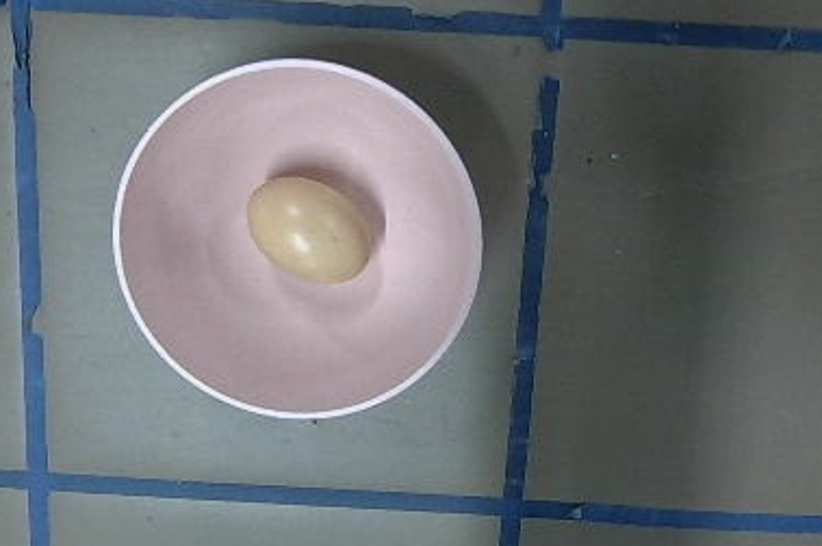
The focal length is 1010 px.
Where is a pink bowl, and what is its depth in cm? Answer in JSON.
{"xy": [278, 345], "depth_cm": 45.8}
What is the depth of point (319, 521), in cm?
50.9
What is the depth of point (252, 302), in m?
0.47
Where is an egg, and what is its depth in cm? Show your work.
Location: (306, 228)
Endpoints: (249, 199), (367, 259)
Span in pixels = √((367 - 249)² + (259 - 199)²) = 132 px
Physical span ≈ 5.8 cm
Distance = focal length · physical span / span in pixels = 1010 · 5.8 / 132 = 44.4 cm
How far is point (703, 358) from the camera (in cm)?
48.4
